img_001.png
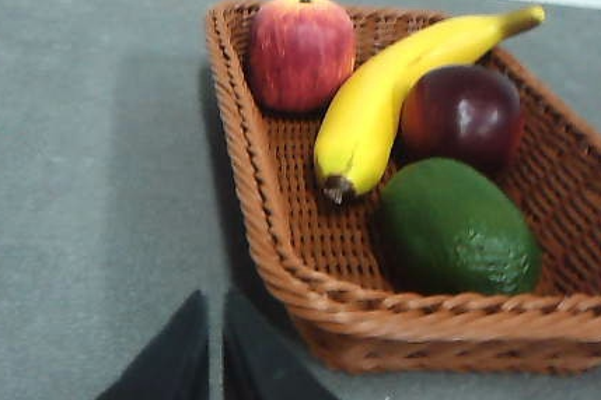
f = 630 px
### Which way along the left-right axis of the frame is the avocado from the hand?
right

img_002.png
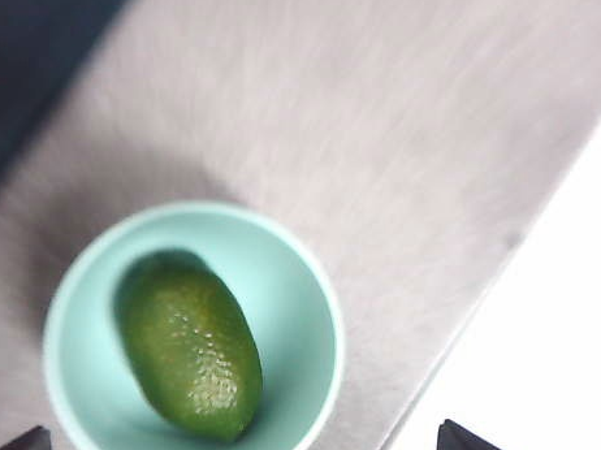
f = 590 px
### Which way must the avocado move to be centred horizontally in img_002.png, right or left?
right

